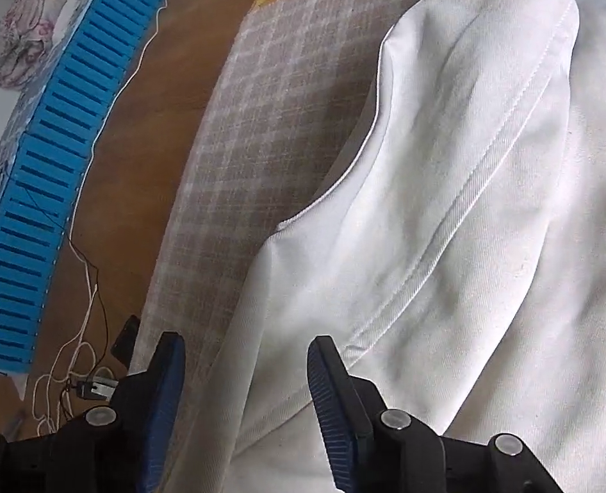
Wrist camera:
### If you measured from the camera, how much farther would the blue slatted panel @ 70,178 be than the white jacket @ 524,192?
A: 496 cm
B: 240 cm
C: 57 cm
D: 117 cm
D

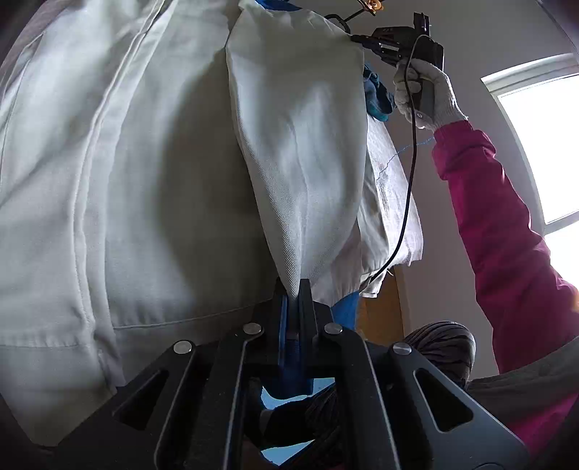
### If you measured from the camera, how much farther would the spot at pixel 407,60 be than the spot at pixel 174,182?
A: 12 cm
B: 6 cm
A

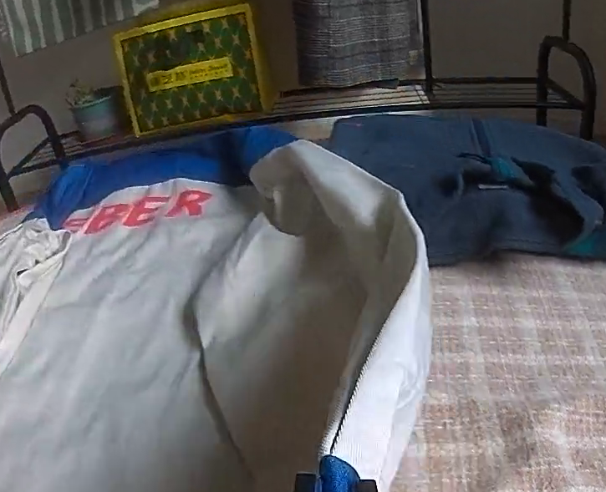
### If you measured from the camera, how much farther would the spot at pixel 150,136 be than the dark navy garment @ 523,192?
A: 76 cm
B: 42 cm
C: 139 cm
D: 23 cm
A

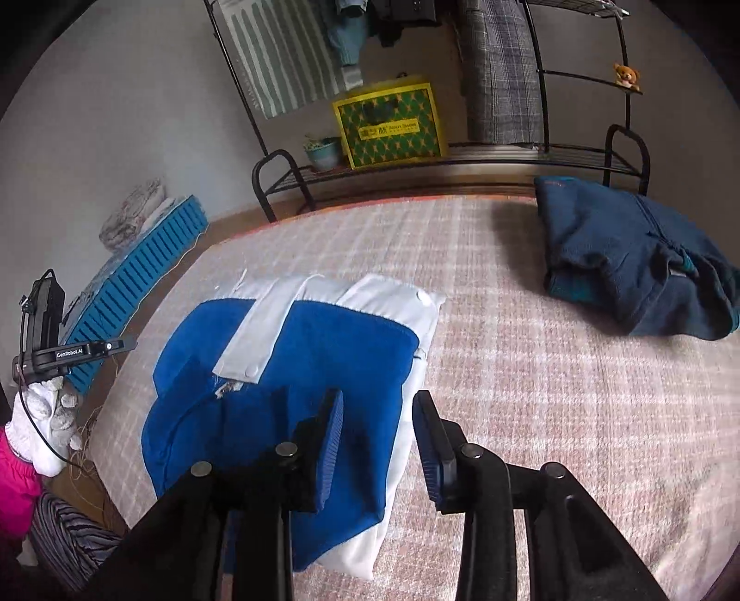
### If you measured from the camera, how much farther would the spot at pixel 158,172 be than the black metal rack @ 463,157?
A: 36 cm
B: 77 cm
B

